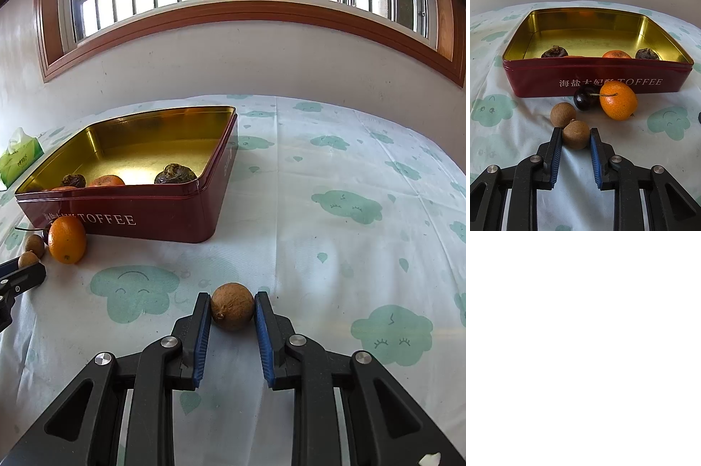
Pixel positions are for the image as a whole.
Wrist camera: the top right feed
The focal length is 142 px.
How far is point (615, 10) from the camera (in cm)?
24.0
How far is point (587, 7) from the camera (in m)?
0.238
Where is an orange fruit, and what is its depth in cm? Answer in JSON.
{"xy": [617, 54], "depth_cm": 16.1}
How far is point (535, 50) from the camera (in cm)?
22.1
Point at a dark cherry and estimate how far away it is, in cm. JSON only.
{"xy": [584, 100], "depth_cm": 13.2}
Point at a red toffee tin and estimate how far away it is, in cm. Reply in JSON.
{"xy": [597, 80], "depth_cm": 14.4}
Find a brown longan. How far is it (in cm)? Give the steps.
Pixel: (576, 137)
Endpoints: (562, 134), (589, 135)
Apparent span = sqrt((589 - 562)^2 + (135 - 134)^2) = 27 px
True span: about 2.2 cm
Depth = focal length * true span / apparent span = 142 * 2.2 / 27 = 11.6 cm
